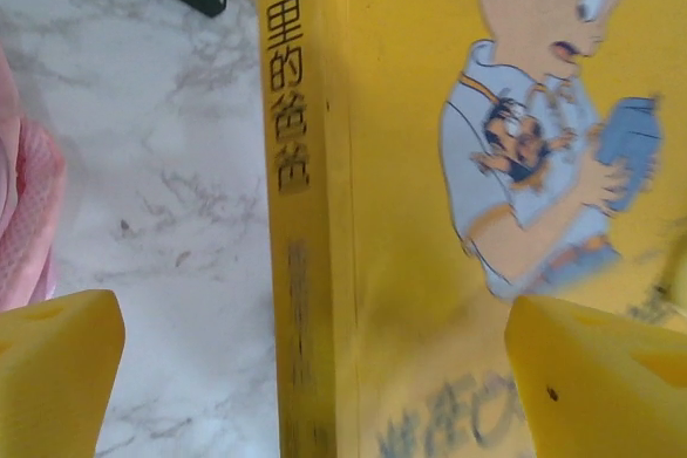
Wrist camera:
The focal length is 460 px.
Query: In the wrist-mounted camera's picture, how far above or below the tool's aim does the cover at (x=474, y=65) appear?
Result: Moving 1.9 inches up aligns it.
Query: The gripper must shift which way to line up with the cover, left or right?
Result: Right, no doubt.
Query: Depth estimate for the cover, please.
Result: Around 3.4 inches.
